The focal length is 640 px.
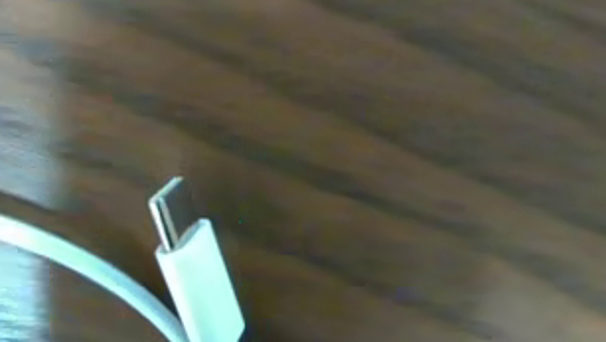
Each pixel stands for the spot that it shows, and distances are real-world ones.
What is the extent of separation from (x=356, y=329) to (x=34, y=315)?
47 millimetres

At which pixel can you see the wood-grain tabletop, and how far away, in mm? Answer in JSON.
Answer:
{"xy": [555, 141], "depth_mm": 92}

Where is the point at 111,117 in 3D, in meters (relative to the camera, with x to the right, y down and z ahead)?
(-0.026, -0.007, 0.084)

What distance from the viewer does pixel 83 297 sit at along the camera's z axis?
8.8 cm

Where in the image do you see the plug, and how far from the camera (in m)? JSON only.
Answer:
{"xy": [198, 271], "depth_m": 0.086}

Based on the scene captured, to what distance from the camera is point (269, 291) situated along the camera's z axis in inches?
3.59

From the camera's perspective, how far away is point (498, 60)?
0.089 metres

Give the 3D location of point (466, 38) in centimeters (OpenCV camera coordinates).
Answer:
(2.1, -1.7, 8.8)

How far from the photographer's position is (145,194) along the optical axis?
0.086 m

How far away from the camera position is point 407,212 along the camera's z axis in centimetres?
9.2

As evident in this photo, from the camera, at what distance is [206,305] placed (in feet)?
0.284

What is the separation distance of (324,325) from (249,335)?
1.1cm

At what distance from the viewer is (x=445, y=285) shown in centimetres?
9.5

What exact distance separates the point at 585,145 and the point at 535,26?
0.018 meters

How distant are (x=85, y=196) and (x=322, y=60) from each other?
37 millimetres

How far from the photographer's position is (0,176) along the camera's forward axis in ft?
0.273
